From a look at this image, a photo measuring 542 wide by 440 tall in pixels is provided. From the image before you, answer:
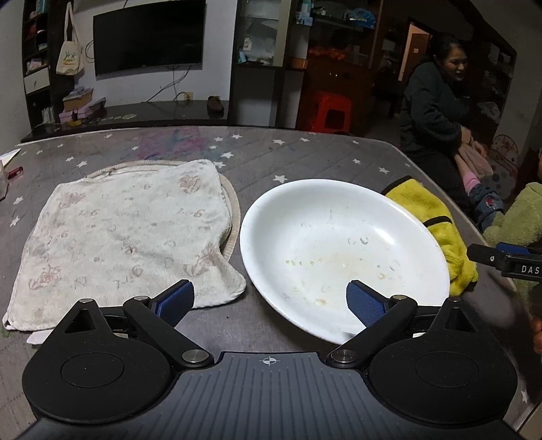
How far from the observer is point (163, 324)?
7.5cm

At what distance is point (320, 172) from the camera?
1.419 ft

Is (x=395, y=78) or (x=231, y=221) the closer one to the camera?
(x=231, y=221)

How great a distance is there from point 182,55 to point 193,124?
77.5 cm

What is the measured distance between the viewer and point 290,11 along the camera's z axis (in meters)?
1.336

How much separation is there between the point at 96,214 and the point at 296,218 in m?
0.269

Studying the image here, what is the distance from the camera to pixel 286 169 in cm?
42.7

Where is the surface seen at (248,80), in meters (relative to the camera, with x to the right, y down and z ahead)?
(-0.182, -1.191, 1.871)

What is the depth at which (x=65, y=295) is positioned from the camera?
0.618 feet

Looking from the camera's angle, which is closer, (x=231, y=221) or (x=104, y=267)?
(x=104, y=267)

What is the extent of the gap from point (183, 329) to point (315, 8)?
250.9cm

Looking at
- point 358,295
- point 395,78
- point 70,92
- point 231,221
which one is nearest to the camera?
point 358,295

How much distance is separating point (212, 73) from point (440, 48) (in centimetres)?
181.6

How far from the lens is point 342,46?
77.68 inches

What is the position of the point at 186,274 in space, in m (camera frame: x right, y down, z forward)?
(-0.082, 0.050, 0.235)

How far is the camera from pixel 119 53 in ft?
5.061

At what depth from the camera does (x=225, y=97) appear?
2056mm
